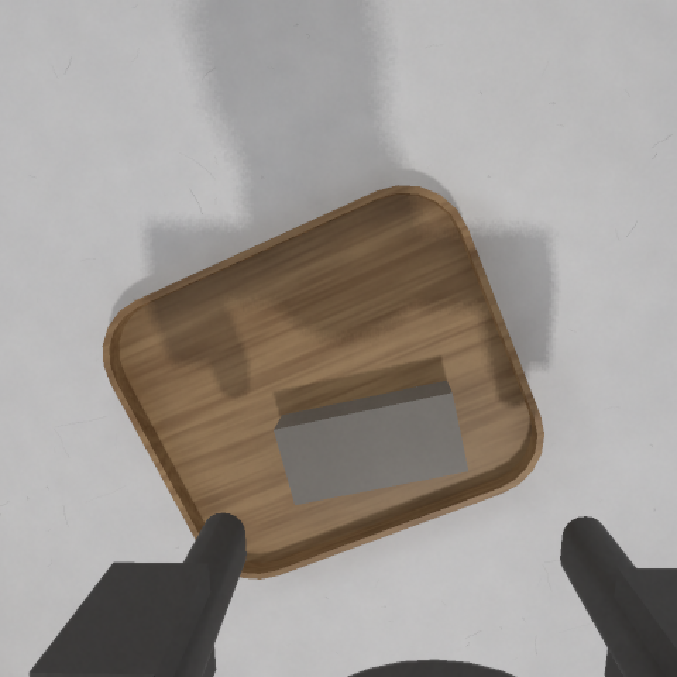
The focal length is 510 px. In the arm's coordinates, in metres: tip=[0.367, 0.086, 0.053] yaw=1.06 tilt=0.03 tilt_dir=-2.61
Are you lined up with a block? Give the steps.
Block: at (371, 443)
Spot straight below the gripper: (398, 479)
Error right in the image ≈ -0.011 m
Error up in the image ≈ 0.015 m
Image right, in the arm's axes = (cos(yaw), sin(yaw)) = (cos(1.06), sin(1.06)) = (0.489, 0.872)
Image up, in the arm's axes = (-sin(yaw), cos(yaw)) = (-0.872, 0.489)
Move = error right · image right + error up · image up = -0.011 · (0.489, 0.872) + 0.015 · (-0.872, 0.489) = (-0.018, -0.002) m
New position = tip + move = (0.367, 0.086) + (-0.018, -0.002) = (0.349, 0.084) m
Distance to move = √((-0.018)² + (-0.002)²) = 0.018 m
Lined up (within 0.02 m)? 0.018 < 0.02, so yes
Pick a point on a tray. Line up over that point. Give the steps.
Tray: at (320, 346)
Spot straight below the gripper: (398, 479)
Error right in the image ≈ -0.031 m
Error up in the image ≈ 0.048 m
Image right, in the arm's axes = (cos(yaw), sin(yaw)) = (cos(1.06), sin(1.06)) = (0.489, 0.872)
Image up, in the arm's axes = (-sin(yaw), cos(yaw)) = (-0.872, 0.489)
Move = error right · image right + error up · image up = -0.031 · (0.489, 0.872) + 0.048 · (-0.872, 0.489) = (-0.057, -0.004) m
New position = tip + move = (0.367, 0.086) + (-0.057, -0.004) = (0.310, 0.082) m
Distance to move = √((-0.057)² + (-0.004)²) = 0.057 m
Lined up before the move (within 0.02 m)? 0.057 ≥ 0.02, so no
